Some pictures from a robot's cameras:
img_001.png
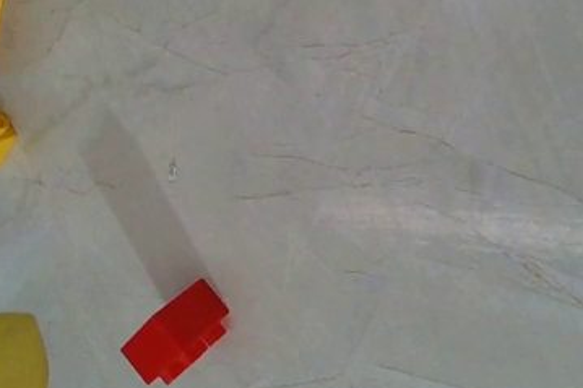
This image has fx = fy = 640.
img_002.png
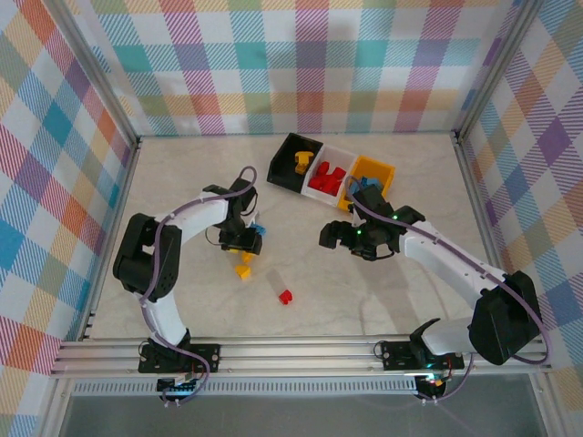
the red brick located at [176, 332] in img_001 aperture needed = 1.0 in
